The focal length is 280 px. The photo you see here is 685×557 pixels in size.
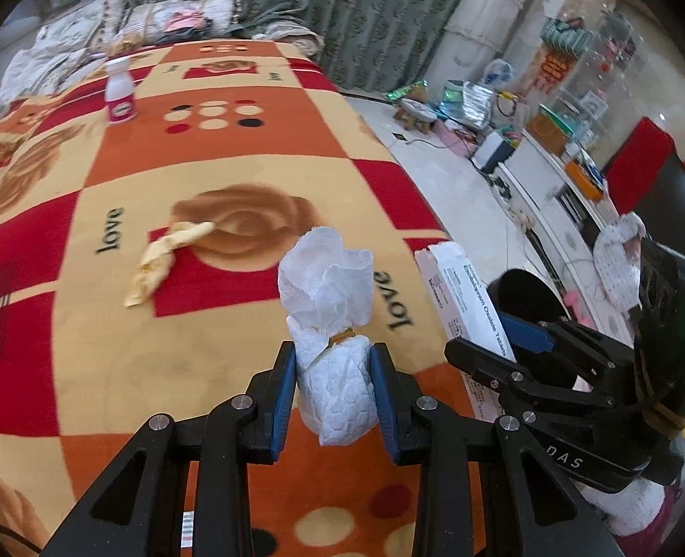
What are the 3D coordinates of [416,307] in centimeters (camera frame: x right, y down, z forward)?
(7.2, 2.8, 26.5)

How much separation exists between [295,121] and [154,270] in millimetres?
327

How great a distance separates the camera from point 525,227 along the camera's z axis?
1.543 metres

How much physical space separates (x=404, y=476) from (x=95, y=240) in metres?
0.355

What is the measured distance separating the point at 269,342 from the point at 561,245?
1.853m

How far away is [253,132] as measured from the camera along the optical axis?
1.138 feet

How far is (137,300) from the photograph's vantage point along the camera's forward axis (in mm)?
185

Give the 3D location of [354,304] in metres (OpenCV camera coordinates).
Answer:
(0.005, 0.011, 0.123)

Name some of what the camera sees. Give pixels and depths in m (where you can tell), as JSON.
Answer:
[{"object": "small white bottle", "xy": [120, 92]}, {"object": "white tissue wad", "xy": [337, 389], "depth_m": 0.110}, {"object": "twisted yellowish wrapper", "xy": [164, 260], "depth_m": 0.199}]

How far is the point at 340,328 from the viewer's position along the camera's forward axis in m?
0.123

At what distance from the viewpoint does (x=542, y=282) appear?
38.8cm

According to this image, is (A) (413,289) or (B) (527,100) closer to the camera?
(A) (413,289)

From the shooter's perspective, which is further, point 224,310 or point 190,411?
point 224,310

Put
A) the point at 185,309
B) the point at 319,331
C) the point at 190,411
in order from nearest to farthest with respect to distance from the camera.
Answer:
the point at 319,331 → the point at 190,411 → the point at 185,309

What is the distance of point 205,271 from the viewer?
0.722 ft

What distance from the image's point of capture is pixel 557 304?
1.240 feet

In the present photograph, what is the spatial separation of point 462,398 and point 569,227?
1716 mm

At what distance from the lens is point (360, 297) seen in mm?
124
